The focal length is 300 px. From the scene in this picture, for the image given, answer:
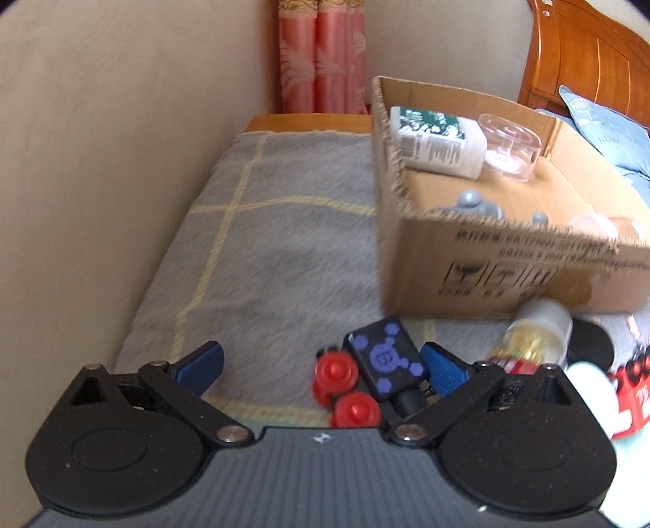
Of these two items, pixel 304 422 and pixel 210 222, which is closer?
pixel 304 422

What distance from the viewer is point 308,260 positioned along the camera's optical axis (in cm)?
19.7

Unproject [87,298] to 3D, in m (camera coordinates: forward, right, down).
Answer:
(0.138, -0.138, 0.015)

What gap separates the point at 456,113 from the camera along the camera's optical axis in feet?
0.949

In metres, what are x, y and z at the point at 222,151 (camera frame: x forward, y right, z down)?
(0.328, -0.119, -0.145)

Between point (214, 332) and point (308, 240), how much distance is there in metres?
0.088

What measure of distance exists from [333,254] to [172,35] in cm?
23.8

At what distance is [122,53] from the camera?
12.9 centimetres

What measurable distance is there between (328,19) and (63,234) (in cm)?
54.5

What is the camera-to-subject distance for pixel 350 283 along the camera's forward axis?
18.6cm

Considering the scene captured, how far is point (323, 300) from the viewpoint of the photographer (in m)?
0.180

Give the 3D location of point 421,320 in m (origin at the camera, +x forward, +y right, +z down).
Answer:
(0.171, 0.059, 0.028)

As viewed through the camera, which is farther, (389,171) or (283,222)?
(283,222)

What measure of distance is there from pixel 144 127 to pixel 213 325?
155 millimetres

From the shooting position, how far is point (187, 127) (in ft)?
0.793

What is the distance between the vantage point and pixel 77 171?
0.398 feet

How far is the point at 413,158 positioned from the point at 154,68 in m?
0.225

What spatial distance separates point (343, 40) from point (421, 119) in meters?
0.392

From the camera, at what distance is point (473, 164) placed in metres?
0.219

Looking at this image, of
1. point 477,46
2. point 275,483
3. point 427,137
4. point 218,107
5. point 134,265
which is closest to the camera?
point 275,483

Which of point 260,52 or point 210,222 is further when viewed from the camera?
point 260,52

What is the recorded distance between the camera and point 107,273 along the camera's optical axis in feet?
0.517

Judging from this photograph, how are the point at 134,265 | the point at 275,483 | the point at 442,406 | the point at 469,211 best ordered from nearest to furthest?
the point at 275,483
the point at 442,406
the point at 469,211
the point at 134,265
